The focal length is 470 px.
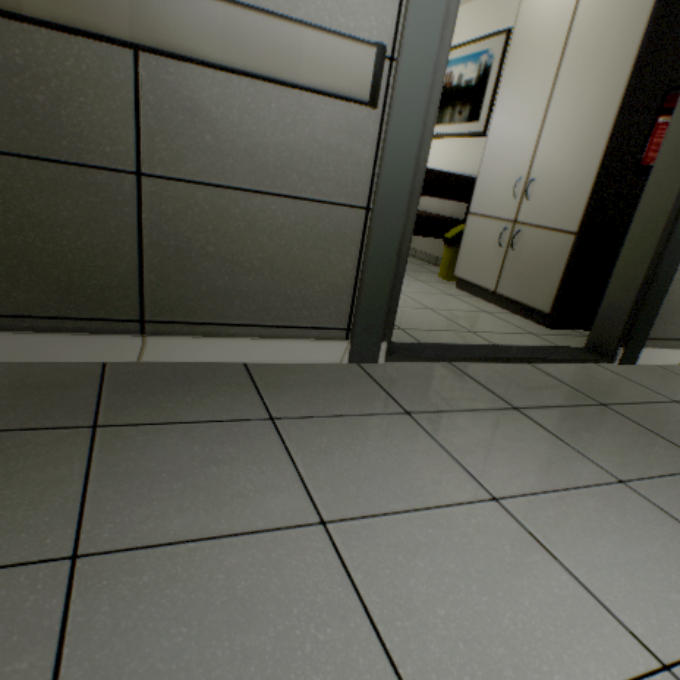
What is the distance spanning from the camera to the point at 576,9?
3.22m

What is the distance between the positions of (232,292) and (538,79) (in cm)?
295

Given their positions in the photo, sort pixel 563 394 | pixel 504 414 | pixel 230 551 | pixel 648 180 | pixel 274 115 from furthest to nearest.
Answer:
pixel 648 180 → pixel 563 394 → pixel 504 414 → pixel 274 115 → pixel 230 551

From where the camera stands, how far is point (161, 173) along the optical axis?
1.60m

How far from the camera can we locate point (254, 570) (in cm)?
88

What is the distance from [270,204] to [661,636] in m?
1.65

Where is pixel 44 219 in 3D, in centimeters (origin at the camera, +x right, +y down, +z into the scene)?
(-92, -37, 152)

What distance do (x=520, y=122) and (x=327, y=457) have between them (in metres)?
3.29

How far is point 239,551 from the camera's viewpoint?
0.92 metres

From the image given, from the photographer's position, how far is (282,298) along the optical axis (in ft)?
6.18

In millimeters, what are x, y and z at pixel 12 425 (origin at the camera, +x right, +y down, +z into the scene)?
(-868, 232, 1234)

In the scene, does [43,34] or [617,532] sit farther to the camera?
[43,34]

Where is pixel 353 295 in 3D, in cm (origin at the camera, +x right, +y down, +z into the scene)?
(6, -18, 199)

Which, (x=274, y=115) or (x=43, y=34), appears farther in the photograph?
(x=274, y=115)

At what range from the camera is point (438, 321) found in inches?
120

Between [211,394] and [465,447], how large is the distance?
2.82ft

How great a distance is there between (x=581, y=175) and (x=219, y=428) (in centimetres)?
286

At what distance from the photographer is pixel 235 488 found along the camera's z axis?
111cm

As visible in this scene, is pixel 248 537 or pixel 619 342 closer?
pixel 248 537

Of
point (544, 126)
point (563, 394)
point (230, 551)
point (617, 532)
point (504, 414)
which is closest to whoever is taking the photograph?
point (230, 551)

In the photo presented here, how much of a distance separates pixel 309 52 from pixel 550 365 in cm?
184

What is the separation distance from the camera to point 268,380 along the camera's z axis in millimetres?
1763

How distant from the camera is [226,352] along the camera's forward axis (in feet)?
6.08
